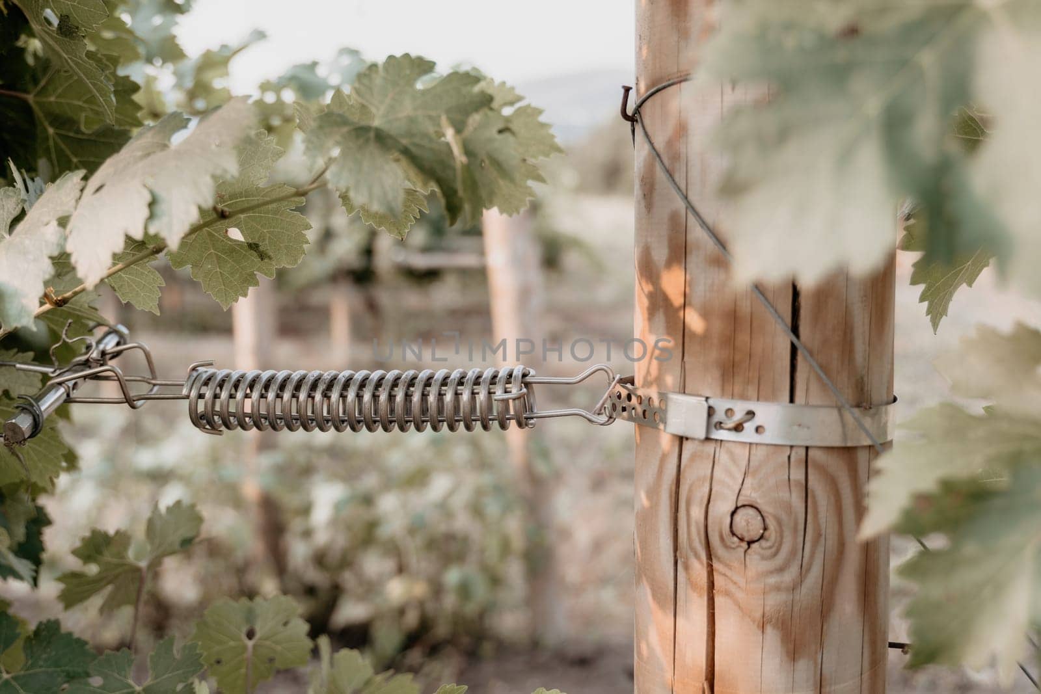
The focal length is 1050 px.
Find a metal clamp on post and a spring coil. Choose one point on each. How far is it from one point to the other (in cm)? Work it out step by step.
Metal clamp on post: at (749, 418), depth ~ 41.0 cm
Spring coil: at (360, 400), depth ~ 45.8 cm
Difference in the image plane ~ 15.9 cm
Depth difference = 45.8 - 41.0 = 4.8 cm
Straight-line distance = sqrt(difference in the image plane**2 + depth difference**2) = sqrt(15.9**2 + 4.8**2) = 16.6 cm
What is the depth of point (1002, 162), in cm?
27.3
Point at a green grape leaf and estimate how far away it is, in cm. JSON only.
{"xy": [154, 186], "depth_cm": 35.7}
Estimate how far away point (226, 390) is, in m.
0.462
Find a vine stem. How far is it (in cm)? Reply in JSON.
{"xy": [190, 230], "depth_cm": 44.9}
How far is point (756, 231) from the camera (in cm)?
28.2
